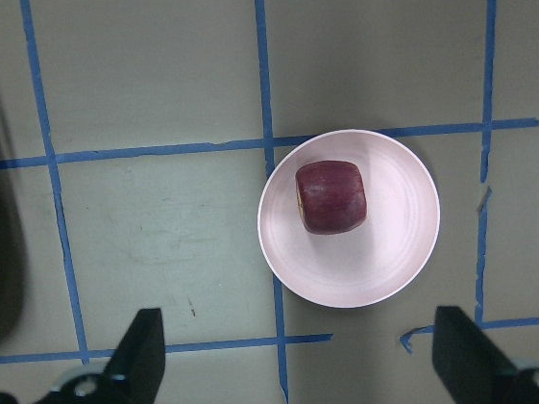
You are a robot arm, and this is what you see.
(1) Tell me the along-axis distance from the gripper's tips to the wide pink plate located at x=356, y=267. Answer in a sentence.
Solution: The approach-axis offset between the TCP and the wide pink plate located at x=356, y=267 is 34.6 cm.
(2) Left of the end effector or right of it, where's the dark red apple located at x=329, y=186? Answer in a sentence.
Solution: To reach the dark red apple located at x=329, y=186, the hand has to go right.
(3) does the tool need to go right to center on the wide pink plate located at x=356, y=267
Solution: yes
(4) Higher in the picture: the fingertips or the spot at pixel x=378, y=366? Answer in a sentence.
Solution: In the picture, the fingertips appear higher than the spot at pixel x=378, y=366.
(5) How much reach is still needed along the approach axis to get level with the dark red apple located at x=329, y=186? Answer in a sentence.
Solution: The forward distance from the fingertips along the tool axis to the dark red apple located at x=329, y=186 is 27.4 cm.
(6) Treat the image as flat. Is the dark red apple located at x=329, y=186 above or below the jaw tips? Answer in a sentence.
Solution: The dark red apple located at x=329, y=186 appears above the jaw tips in the image.
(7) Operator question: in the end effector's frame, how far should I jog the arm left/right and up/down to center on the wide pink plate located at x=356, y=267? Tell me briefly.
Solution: Move 8.6 cm to the right and 10.2 cm down.
